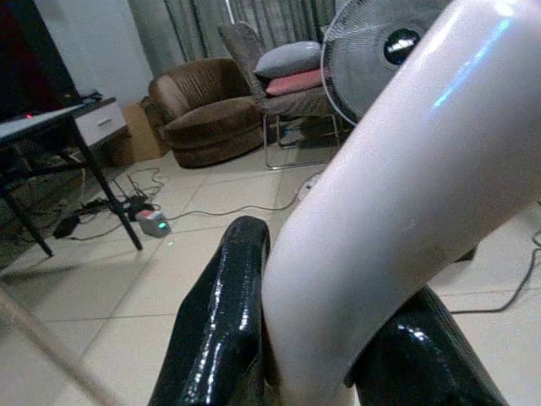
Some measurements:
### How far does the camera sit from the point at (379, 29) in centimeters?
~87.6 centimetres

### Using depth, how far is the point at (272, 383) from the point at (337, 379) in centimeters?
~1.3 centimetres

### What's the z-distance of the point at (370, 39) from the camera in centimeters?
~88.8 centimetres

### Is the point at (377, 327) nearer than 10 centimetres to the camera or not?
yep

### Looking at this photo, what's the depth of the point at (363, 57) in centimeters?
~89.9 centimetres

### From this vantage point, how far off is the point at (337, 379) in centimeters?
~6.5 centimetres

